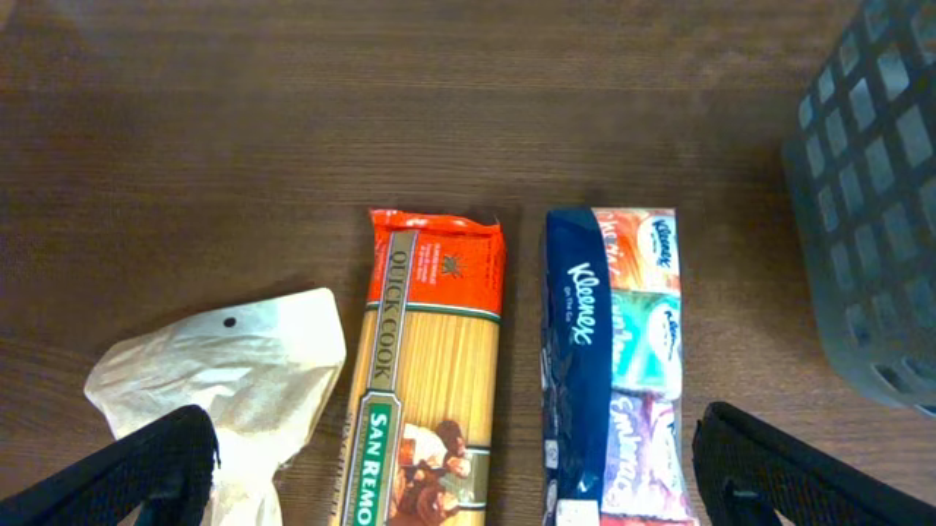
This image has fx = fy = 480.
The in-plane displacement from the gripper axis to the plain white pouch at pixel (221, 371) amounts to 14.6 centimeters to the left and 10.9 centimeters down.
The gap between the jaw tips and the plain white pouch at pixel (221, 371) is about 23.7 centimeters.
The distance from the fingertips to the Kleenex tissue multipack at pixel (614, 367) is 15.5 centimeters.
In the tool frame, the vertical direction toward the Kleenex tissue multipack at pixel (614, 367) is down.
